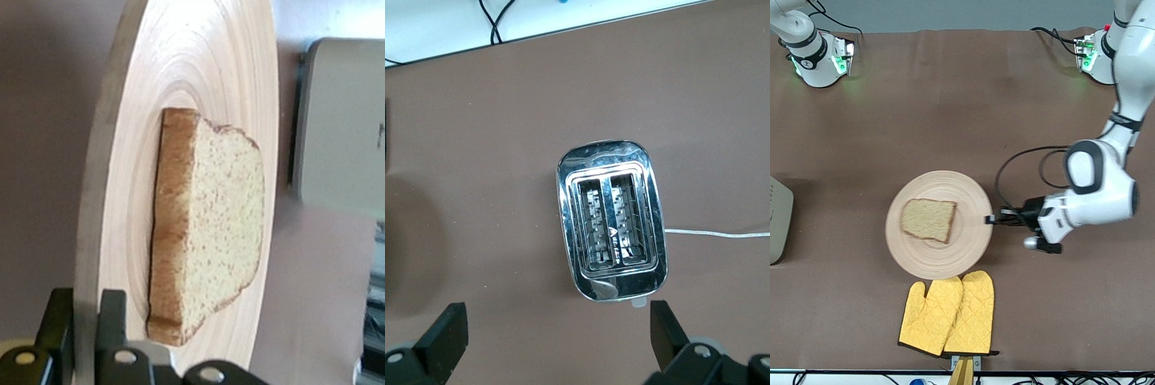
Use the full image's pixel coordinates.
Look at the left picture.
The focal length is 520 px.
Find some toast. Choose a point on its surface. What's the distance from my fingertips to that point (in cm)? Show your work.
Where the fingertips would meet: pixel (86, 339), depth ~ 16.4 cm
Toast: pixel (215, 217), depth ~ 27.8 cm
Ahead = object depth - fingertip depth = 27.8 - 16.4 = 11.4 cm
Right of the fingertips ~ 6.2 cm
Down from the fingertips ~ -2.3 cm
Distance = sqrt(ahead**2 + right**2 + down**2) = sqrt(11.4**2 + 6.2**2 + (-2.3)**2) = 13.2 cm
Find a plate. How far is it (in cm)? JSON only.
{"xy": [202, 19], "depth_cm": 26.2}
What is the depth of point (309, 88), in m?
0.68
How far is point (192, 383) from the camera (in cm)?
10.8
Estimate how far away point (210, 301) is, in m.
0.27
